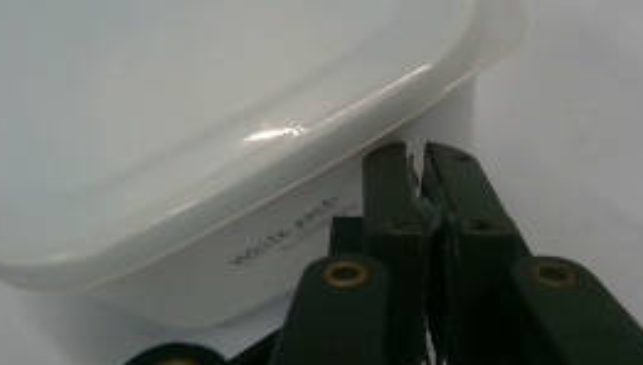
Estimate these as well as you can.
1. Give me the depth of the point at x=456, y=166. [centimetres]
10 centimetres from the camera.
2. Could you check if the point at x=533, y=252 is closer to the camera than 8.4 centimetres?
Nope
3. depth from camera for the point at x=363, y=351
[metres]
Approximately 0.06 metres.
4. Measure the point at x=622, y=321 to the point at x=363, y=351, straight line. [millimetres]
It comes to 31 millimetres.
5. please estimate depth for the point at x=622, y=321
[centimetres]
About 6 centimetres from the camera.
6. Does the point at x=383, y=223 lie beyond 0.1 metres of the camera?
Nope
